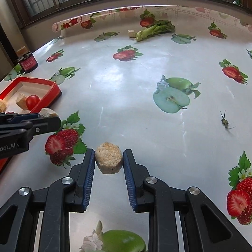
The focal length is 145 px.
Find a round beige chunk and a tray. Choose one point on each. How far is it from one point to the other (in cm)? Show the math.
Round beige chunk: pixel (109, 160), depth ≈ 11.3 cm
Tray: pixel (54, 91), depth ≈ 26.5 cm
Offset across the image ≈ 13.2 cm
Depth offset = 26.5 − 11.3 = 15.2 cm
Total distance = √(offset across the image² + depth offset²) = √(13.2² + 15.2²) = 20.1 cm
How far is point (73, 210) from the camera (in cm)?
6.4
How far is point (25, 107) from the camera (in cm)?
27.6
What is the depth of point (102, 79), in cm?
28.6
